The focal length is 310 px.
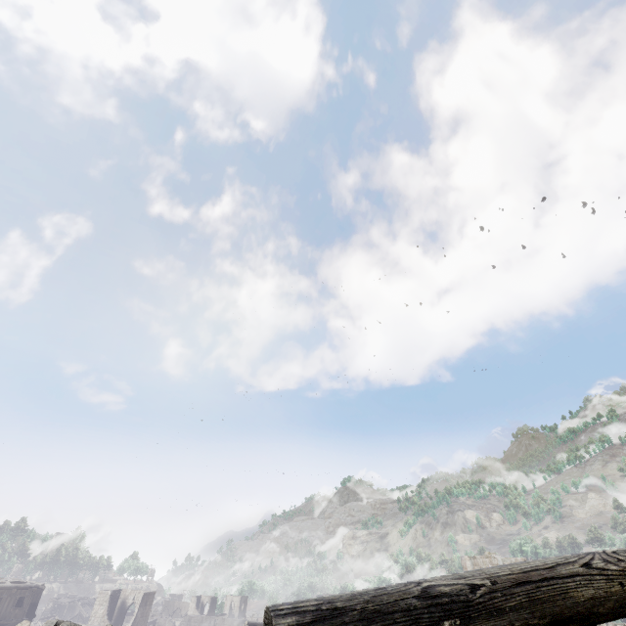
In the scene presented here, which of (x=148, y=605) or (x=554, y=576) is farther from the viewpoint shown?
(x=148, y=605)

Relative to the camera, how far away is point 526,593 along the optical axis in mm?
2428

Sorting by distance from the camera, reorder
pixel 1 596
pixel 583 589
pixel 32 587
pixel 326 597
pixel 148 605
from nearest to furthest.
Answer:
pixel 326 597 → pixel 583 589 → pixel 1 596 → pixel 32 587 → pixel 148 605

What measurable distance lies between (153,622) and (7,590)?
4219 cm

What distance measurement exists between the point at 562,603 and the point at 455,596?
95cm

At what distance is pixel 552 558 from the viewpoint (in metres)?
2.84

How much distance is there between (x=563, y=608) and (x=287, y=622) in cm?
220

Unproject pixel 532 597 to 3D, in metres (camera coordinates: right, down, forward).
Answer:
(1.70, 2.20, 2.42)

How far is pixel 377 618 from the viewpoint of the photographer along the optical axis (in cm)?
206

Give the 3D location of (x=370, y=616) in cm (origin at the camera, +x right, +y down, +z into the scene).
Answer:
(38, 201, 207)

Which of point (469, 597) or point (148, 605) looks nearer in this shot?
point (469, 597)

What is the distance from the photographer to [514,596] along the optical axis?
2387 mm

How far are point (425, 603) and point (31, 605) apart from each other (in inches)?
2435

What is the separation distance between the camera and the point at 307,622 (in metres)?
1.97

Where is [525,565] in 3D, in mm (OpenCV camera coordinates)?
(1820, 2163, 2678)

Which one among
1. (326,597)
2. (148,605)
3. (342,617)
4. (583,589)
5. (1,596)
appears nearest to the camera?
(342,617)

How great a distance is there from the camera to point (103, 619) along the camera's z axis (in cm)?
4444

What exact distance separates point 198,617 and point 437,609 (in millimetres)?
102391

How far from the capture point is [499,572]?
8.41 feet

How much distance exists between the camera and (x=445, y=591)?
2.31 metres

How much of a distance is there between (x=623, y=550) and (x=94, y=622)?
67.6 m

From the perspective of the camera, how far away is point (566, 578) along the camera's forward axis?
2.61 meters
